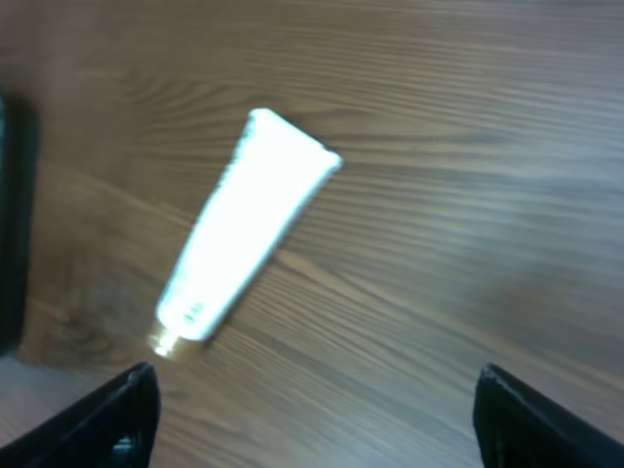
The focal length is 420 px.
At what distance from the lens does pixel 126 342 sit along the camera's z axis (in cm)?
43.6

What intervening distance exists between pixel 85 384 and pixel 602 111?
53.6 centimetres

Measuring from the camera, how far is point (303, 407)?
0.334 m

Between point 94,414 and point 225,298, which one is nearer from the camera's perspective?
point 94,414

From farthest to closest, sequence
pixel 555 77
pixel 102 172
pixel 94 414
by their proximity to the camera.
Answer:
pixel 102 172 > pixel 555 77 > pixel 94 414

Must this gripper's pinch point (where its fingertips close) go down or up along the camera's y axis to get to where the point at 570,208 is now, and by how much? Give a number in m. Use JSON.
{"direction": "up", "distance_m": 0.049}

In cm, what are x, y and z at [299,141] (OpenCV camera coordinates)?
(-0.9, -6.9, 31.6)

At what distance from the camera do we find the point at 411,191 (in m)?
0.292

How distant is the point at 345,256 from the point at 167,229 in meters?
0.188

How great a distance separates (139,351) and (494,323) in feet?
1.106

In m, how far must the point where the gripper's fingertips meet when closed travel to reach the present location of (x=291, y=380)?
0.259

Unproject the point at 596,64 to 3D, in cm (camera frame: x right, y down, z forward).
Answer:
(16.4, -9.8, 24.0)

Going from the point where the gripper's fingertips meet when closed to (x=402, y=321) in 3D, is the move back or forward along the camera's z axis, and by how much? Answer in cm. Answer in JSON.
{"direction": "forward", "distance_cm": 20.1}

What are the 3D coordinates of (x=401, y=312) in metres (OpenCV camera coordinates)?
(0.063, 0.055, 0.296)

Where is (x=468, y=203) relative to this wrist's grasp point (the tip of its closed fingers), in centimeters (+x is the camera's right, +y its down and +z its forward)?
(10.2, -5.4, 17.9)

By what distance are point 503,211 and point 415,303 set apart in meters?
0.084

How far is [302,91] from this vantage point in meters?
0.334

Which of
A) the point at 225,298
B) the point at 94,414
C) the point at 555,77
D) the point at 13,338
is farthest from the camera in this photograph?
the point at 13,338

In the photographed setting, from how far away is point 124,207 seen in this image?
43.7cm

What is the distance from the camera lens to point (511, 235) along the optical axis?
26.2 centimetres

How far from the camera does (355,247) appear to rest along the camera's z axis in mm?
313

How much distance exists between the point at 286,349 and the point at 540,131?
0.239 metres

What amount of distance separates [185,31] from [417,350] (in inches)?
13.72

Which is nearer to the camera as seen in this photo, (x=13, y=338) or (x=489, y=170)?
(x=489, y=170)

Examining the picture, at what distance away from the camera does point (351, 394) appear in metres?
0.314

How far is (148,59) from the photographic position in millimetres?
419

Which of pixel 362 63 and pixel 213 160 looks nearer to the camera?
pixel 362 63
